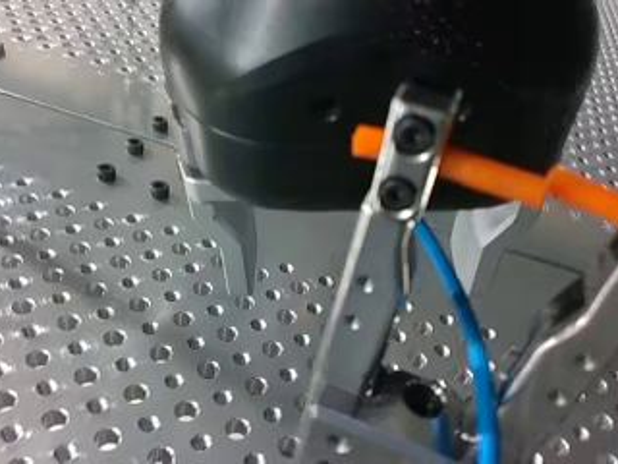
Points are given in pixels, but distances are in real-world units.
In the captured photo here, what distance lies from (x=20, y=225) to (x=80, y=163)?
0.187 feet

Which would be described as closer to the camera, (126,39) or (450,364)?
(450,364)

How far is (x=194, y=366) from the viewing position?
0.230 meters

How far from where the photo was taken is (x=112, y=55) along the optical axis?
16.61 inches

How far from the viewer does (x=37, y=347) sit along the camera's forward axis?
0.225 m

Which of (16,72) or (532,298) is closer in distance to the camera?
(532,298)

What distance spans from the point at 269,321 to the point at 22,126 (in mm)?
194

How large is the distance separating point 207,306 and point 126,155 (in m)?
0.122

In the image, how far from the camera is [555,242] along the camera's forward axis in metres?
0.338

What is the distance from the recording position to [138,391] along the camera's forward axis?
220 millimetres

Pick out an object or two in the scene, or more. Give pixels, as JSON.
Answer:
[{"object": "orange rod", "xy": [514, 178]}, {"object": "blue cable", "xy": [468, 335]}]

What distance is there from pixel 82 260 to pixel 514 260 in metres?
0.220

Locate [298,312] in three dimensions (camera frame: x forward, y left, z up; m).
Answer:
(0.262, 0.005, -0.036)

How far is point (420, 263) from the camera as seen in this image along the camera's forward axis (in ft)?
0.989

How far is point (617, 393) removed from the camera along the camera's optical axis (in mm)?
257

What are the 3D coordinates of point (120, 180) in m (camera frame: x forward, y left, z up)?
(0.313, 0.100, 0.027)

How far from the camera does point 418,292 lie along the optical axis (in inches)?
11.24

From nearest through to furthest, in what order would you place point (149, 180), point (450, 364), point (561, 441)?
point (561, 441), point (450, 364), point (149, 180)
